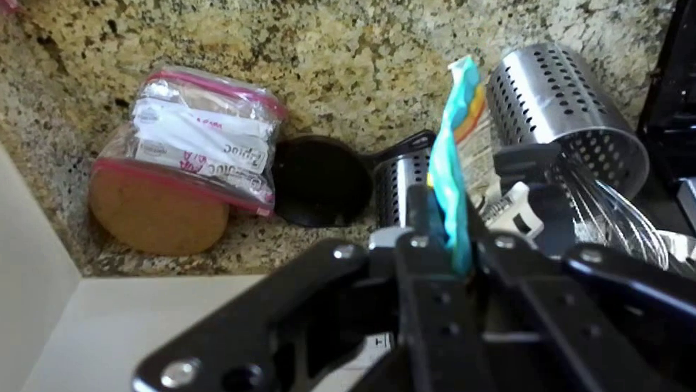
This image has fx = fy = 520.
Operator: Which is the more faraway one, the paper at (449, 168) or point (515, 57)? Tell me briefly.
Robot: Point (515, 57) is further away.
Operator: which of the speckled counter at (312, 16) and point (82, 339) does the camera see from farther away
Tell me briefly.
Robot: It would be point (82, 339).
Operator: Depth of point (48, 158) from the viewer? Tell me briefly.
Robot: Roughly 25.6 in.
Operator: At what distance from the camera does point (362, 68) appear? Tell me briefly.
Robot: Looks like 24.7 in.
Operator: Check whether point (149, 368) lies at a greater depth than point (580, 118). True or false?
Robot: false
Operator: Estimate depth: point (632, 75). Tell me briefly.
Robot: Approximately 24.4 in.
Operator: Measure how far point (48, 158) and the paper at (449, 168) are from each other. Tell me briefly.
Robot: roughly 25.4 in
